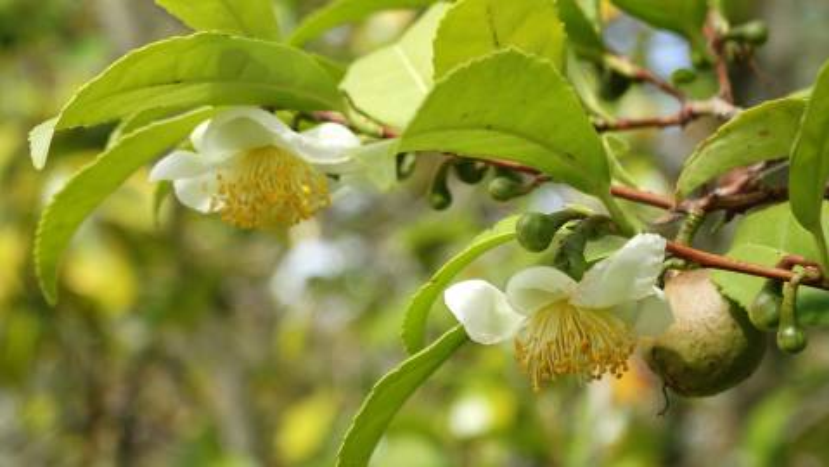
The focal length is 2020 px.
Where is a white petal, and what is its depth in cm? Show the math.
Pixel: (623, 274)
Endpoints: (575, 305), (665, 243)
Apparent span = sqrt((665 - 575)**2 + (305 - 243)**2) = 109 px
Physical span ~ 1.7 cm
Distance = focal length * physical span / apparent span = 2020 * 1.7 / 109 = 31.5 cm
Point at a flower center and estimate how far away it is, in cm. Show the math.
Pixel: (573, 343)
Endpoints: (516, 346), (634, 341)
Apparent span = sqrt((634 - 516)**2 + (346 - 341)**2) = 118 px
Physical span ~ 2.0 cm
Distance = focal length * physical span / apparent span = 2020 * 2.0 / 118 = 34.2 cm
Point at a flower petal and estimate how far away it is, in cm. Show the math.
Pixel: (244, 134)
Endpoints: (201, 139), (293, 130)
Apparent span = sqrt((293 - 201)**2 + (139 - 130)**2) = 92 px
Physical span ~ 1.6 cm
Distance = focal length * physical span / apparent span = 2020 * 1.6 / 92 = 35.1 cm
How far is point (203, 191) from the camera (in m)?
0.364
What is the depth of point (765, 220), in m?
0.331
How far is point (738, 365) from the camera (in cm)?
33.2
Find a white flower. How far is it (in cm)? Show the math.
Pixel: (570, 312)
Endpoints: (466, 329), (663, 298)
Apparent span = sqrt((663 - 466)**2 + (329 - 298)**2) = 199 px
Physical span ~ 3.2 cm
Distance = focal length * physical span / apparent span = 2020 * 3.2 / 199 = 32.5 cm
